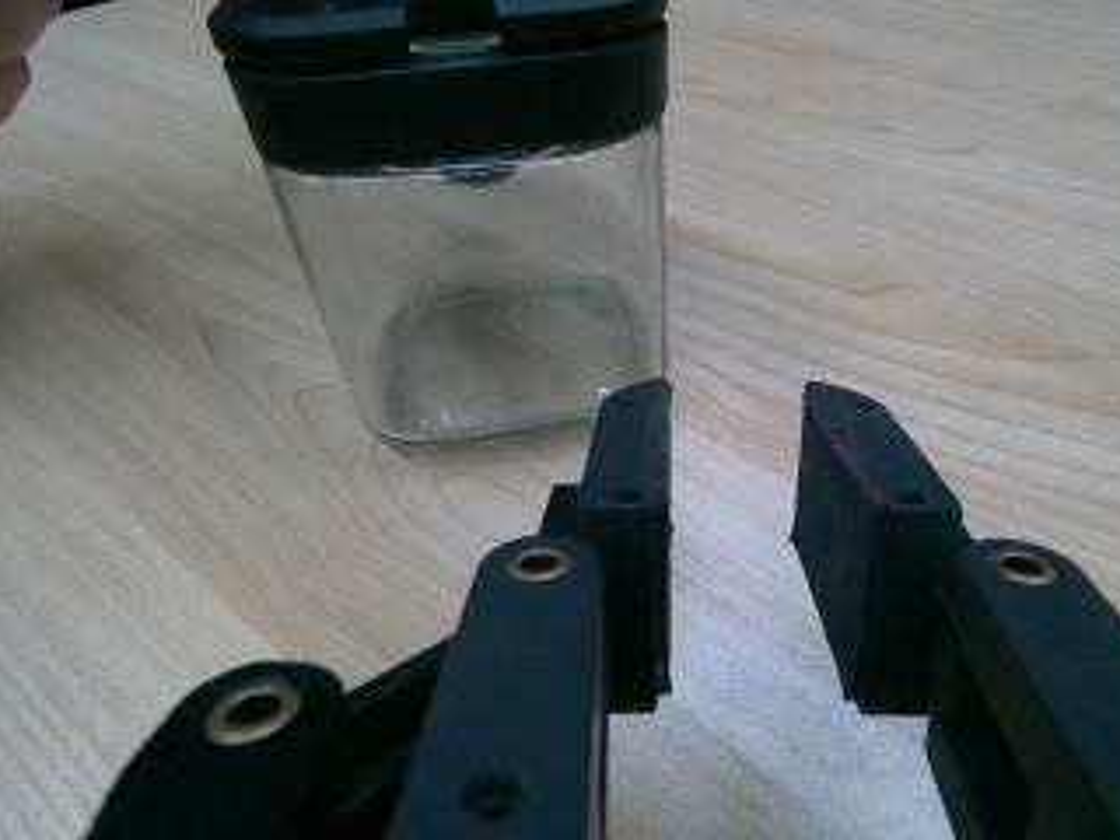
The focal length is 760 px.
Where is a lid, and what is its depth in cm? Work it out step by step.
Position in the image: (379, 82)
Edge pixels: (232, 85), (663, 85)
Span in the image = 663 − 232 = 431 px
Physical span ≈ 6.7 cm
Depth = focal length × physical span / span in the image = 760 × 6.7 / 431 = 11.8 cm
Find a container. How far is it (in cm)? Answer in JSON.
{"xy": [449, 117], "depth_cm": 11.8}
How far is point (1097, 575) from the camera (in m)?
0.149
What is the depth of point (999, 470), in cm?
16.8
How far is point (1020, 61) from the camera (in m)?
0.343
